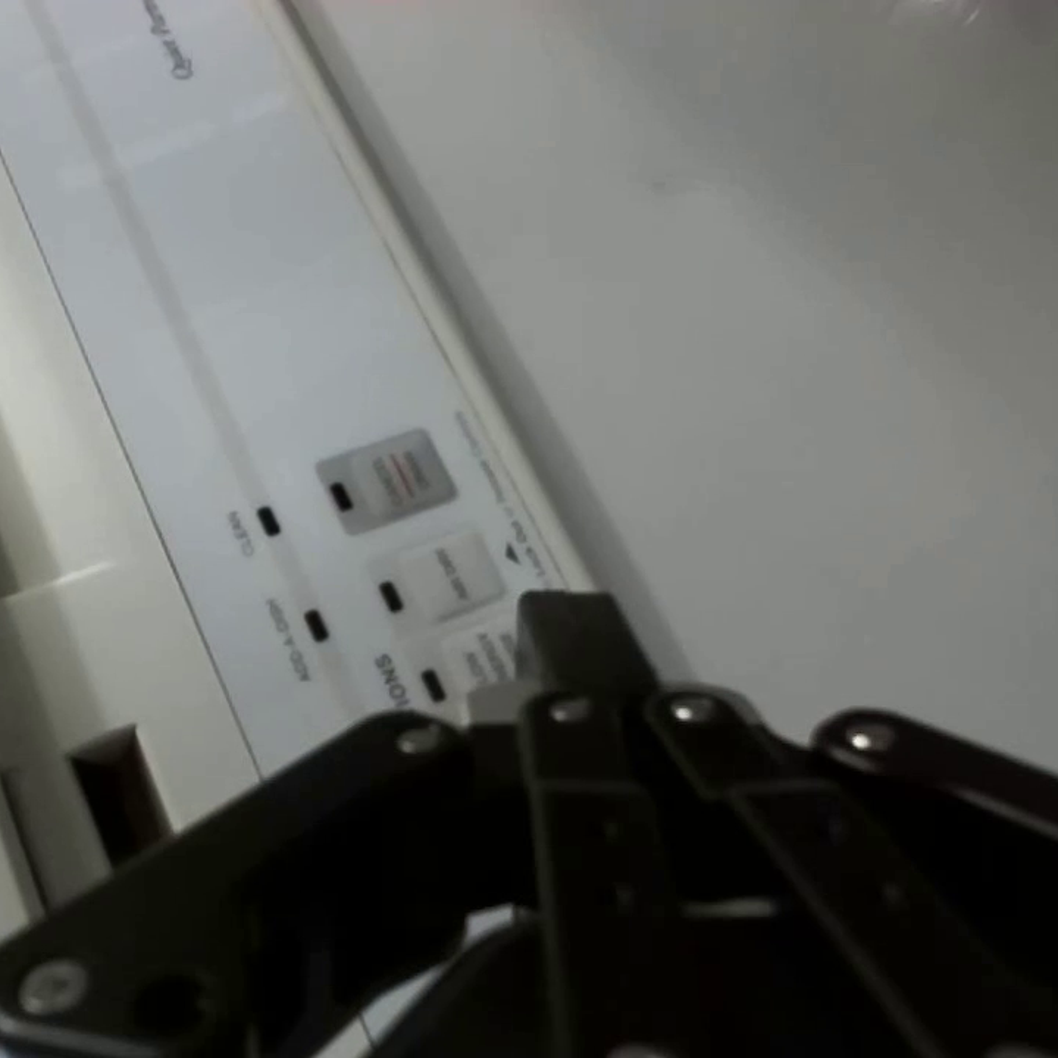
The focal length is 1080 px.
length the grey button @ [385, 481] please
about 0.024 m
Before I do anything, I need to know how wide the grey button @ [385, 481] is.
about 0.017 m
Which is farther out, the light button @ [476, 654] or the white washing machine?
the white washing machine
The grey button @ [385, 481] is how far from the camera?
about 0.209 m
